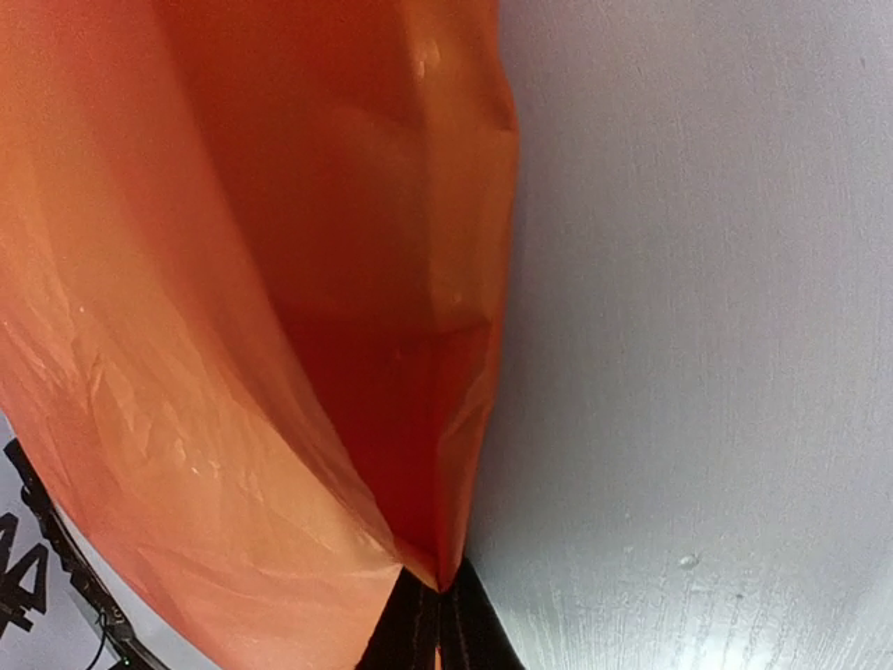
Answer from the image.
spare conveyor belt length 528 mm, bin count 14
- How far is the fingertip position from the paper at (279, 279)? Answer in centimetres. Leave out the unit.
= 7.0
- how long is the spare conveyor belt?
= 528 mm
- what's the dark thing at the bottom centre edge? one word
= Gripper
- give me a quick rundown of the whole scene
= A thin, creased orange sheet fills much of the left side, with its folds narrowing to a point near the dark gripper tips at the bottom. A smooth silvery-grey surface takes up the right side. Some dark shapes, including what looks like a cable, show in the lower left corner.
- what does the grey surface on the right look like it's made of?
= Metal, probably brushed
